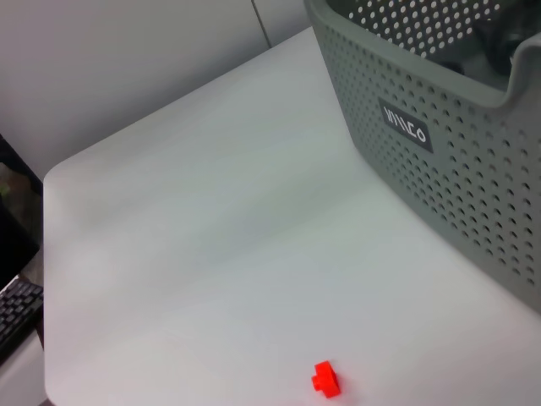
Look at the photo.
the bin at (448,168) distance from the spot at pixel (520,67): 11.0cm
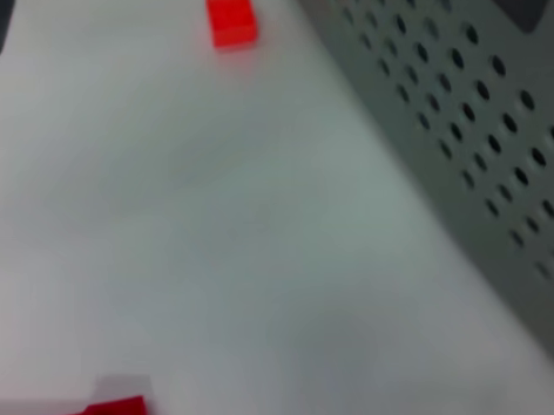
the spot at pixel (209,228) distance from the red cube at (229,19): 7.4cm
